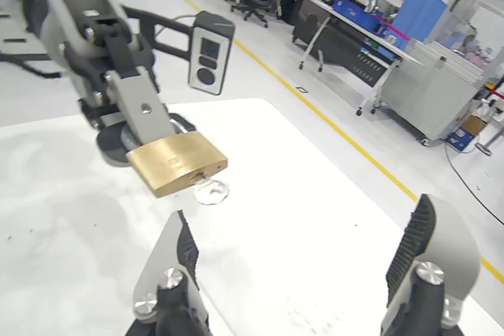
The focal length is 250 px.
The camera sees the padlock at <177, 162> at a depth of 14.1 cm.
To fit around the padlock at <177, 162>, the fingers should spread 4.9 cm.
